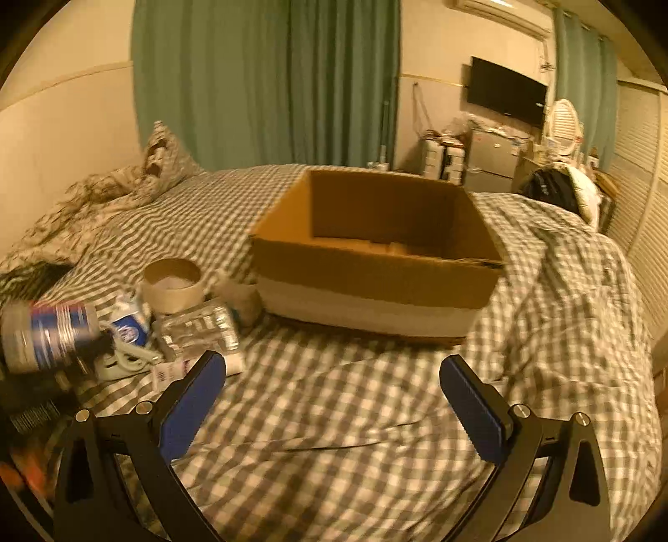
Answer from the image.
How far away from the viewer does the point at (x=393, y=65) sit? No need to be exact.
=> The depth is 150 cm.
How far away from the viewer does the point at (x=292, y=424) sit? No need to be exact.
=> The depth is 19 cm.
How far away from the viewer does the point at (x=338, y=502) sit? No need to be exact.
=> The depth is 13 cm.
